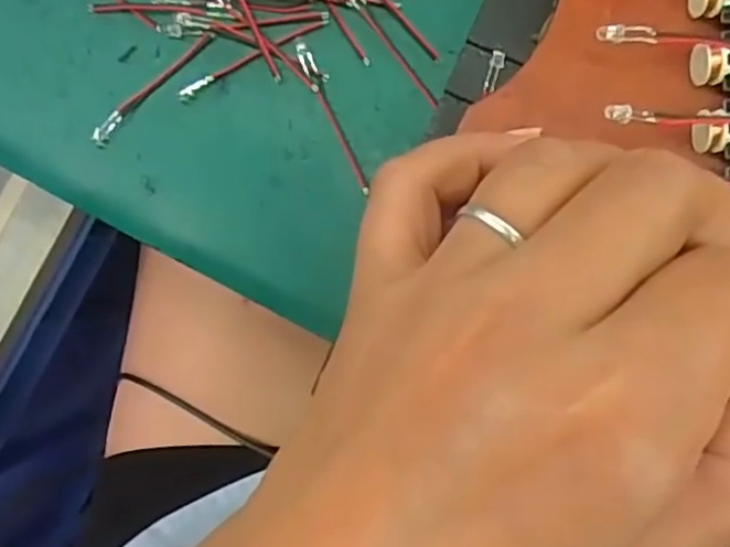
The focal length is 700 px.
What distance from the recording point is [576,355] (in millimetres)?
106

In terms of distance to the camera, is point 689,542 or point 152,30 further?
point 152,30

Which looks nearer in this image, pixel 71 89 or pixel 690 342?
pixel 690 342

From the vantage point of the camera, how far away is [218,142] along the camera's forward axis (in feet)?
0.70

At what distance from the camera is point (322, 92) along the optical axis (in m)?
0.21

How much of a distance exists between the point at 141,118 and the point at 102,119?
0.039 feet

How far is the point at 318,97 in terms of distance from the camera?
20.8 centimetres

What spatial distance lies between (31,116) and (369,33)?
107 millimetres

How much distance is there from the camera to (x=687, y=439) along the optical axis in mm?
104

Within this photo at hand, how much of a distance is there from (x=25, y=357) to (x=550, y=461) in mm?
408

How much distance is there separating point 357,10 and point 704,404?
150 millimetres

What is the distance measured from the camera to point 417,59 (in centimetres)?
20.6

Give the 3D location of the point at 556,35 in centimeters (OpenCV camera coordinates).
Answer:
(4.7, -5.8, 16.9)

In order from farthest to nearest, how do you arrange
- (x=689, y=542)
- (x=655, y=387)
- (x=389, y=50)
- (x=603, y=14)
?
1. (x=389, y=50)
2. (x=603, y=14)
3. (x=689, y=542)
4. (x=655, y=387)

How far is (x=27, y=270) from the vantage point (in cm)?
39.8

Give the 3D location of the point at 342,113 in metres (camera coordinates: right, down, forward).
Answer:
(-0.007, -0.048, 0.209)

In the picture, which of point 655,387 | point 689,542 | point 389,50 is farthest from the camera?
point 389,50

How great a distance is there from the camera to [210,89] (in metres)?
0.21

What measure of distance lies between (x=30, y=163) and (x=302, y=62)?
0.09m

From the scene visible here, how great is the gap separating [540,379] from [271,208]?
0.409 feet

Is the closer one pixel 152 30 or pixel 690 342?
pixel 690 342

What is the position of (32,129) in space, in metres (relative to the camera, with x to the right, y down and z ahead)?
(-0.102, -0.044, 0.217)

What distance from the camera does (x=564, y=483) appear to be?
0.334 ft
